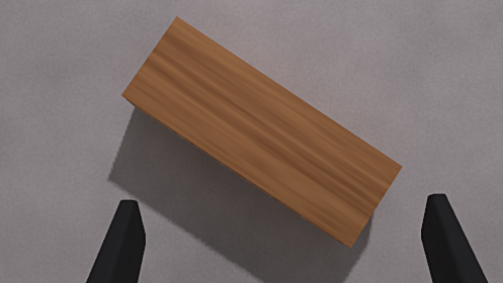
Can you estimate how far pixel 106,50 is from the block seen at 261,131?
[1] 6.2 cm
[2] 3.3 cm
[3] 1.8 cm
[1] 6.2 cm
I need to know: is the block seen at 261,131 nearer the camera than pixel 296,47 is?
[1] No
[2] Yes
[2] Yes
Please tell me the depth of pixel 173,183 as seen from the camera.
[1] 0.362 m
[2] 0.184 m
[2] 0.184 m
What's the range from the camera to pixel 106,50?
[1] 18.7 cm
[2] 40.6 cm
[1] 18.7 cm
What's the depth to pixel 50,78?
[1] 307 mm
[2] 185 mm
[2] 185 mm
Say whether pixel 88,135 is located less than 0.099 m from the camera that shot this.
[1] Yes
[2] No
[2] No
